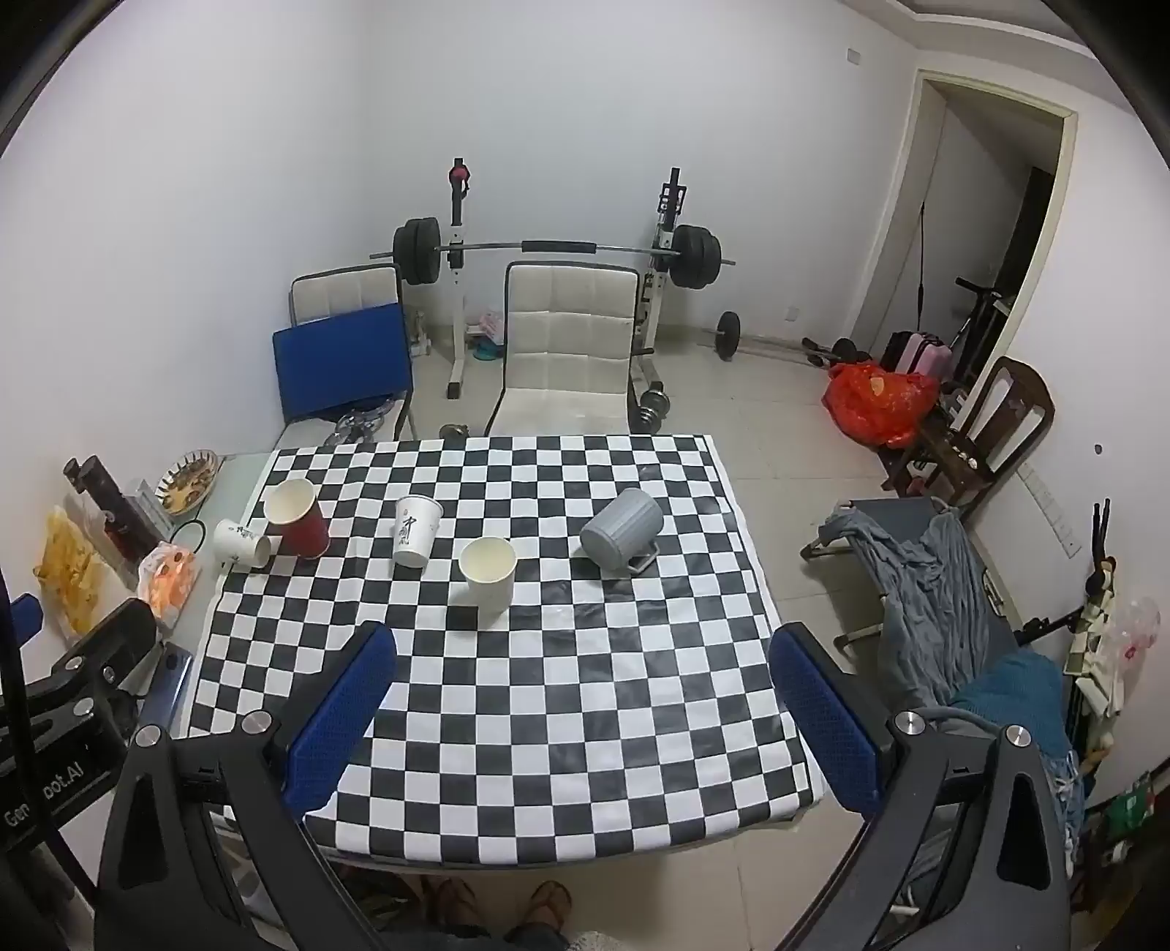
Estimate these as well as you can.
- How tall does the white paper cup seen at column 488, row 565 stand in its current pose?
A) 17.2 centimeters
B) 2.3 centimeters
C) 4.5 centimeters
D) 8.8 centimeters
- D
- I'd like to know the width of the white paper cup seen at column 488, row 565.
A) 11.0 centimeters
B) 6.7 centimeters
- B
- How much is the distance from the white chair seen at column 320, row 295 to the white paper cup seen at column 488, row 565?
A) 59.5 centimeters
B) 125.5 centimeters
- B
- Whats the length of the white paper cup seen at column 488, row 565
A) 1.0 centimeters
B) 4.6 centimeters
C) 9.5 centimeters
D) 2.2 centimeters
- C
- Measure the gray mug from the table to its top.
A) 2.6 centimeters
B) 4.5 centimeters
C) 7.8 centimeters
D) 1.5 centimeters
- C
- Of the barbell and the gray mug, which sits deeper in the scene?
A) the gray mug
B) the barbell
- B
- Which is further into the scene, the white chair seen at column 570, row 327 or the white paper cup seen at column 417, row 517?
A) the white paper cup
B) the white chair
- B
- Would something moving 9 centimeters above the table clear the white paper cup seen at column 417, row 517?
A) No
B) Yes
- B
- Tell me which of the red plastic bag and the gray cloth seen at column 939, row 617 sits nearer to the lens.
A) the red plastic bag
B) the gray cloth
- B
